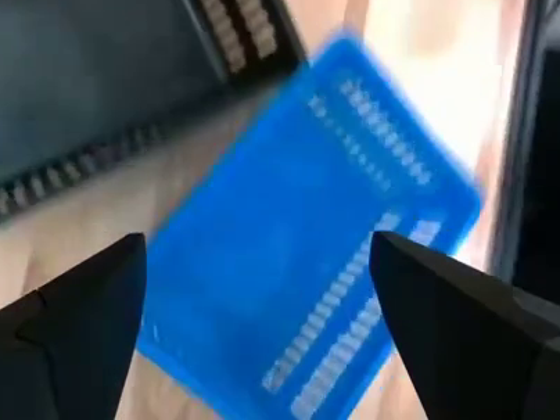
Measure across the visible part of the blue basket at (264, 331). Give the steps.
Physical size ≈ 15.2 cm
Edge pixels: (194, 393), (420, 126)
Size in pixels = √((420 − 194)² + (393 − 126)²) = 350 px
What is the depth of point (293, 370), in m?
0.222
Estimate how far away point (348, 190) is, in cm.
25.8
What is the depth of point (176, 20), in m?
0.225
